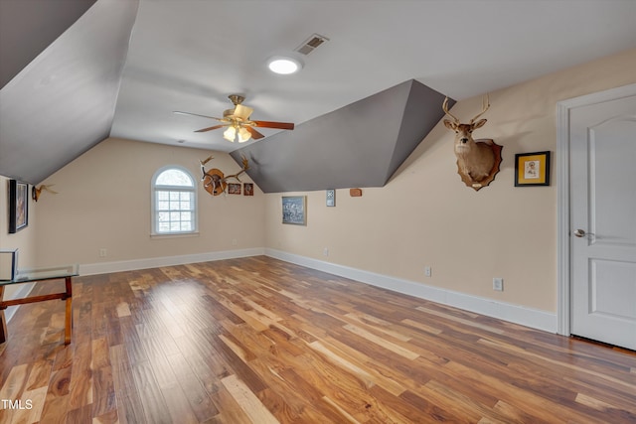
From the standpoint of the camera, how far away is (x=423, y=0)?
5.89 ft

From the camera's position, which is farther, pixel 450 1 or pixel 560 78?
pixel 560 78

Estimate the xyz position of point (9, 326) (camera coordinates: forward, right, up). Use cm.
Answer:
(303, -322, -119)

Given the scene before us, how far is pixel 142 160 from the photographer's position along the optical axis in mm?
5828

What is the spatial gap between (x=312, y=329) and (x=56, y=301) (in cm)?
352

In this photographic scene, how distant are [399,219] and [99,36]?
3709mm

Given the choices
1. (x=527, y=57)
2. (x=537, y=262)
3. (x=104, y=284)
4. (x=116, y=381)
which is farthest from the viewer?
(x=104, y=284)

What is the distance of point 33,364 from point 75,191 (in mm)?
3916

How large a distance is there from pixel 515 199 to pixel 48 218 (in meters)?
6.97

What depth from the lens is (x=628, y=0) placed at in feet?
5.96

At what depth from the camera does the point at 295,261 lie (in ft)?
20.8

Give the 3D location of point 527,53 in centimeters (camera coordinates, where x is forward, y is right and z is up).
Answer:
(242, 175, 133)

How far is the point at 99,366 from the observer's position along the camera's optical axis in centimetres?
227

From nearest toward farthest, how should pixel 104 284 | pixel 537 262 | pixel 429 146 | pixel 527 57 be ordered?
pixel 527 57
pixel 537 262
pixel 429 146
pixel 104 284

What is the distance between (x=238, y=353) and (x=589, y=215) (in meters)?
3.39

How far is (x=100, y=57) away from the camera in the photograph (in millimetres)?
2248

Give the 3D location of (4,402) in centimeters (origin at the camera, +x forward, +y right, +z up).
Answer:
(184, -198, -121)

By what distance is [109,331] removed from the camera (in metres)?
2.92

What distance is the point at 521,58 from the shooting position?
2.50 m

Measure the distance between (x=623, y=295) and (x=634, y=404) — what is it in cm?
105

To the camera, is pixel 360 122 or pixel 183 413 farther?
pixel 360 122

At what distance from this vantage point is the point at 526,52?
7.90ft

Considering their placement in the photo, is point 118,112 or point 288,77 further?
point 118,112
